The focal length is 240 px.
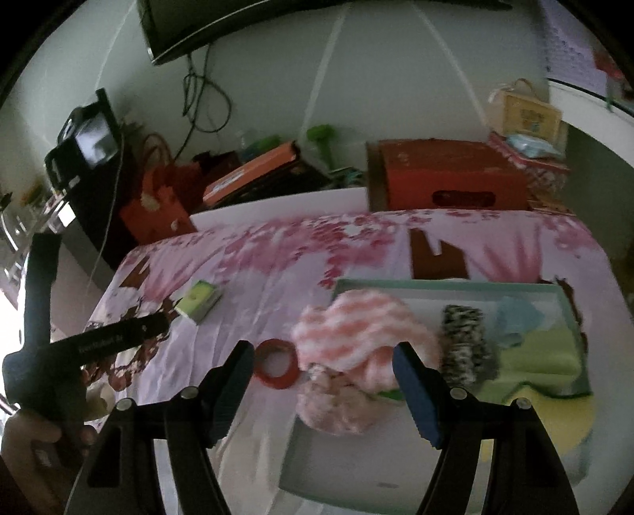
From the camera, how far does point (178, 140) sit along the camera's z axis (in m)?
0.646

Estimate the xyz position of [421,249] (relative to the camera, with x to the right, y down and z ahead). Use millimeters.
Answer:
(143, -43, 327)

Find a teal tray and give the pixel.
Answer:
[436,287]

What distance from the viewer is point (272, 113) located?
580 millimetres

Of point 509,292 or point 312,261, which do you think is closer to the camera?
point 509,292

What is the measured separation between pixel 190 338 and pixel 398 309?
28.1 cm

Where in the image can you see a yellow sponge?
(555, 412)

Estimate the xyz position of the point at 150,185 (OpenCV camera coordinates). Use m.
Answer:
(-0.450, -0.249, 0.497)

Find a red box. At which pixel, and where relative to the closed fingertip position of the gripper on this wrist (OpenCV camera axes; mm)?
[448, 178], offset (252, -237, 278)

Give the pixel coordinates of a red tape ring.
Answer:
(276,363)

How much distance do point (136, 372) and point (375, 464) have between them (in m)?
0.347

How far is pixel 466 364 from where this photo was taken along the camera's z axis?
157mm

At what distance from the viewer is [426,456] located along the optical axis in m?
0.156

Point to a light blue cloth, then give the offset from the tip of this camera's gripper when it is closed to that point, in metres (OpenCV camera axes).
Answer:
(515, 317), offset (0.196, 0.002, 0.058)

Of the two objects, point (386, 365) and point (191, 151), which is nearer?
point (386, 365)

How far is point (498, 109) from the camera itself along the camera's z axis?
0.381 m

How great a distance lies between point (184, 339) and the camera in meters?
0.302

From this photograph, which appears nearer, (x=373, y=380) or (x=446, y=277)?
(x=373, y=380)

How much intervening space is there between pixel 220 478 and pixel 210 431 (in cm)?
19.8

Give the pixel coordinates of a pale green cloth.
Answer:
(543, 357)

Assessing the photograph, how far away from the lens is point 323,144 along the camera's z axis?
0.599 meters

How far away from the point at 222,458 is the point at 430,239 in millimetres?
391

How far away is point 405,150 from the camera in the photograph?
49.9cm
